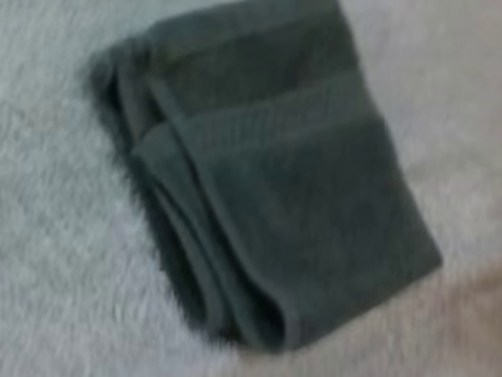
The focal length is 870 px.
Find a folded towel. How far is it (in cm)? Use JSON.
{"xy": [266, 161], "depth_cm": 38.2}
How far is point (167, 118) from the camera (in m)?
0.363
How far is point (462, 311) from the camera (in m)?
0.436
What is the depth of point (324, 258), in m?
0.377
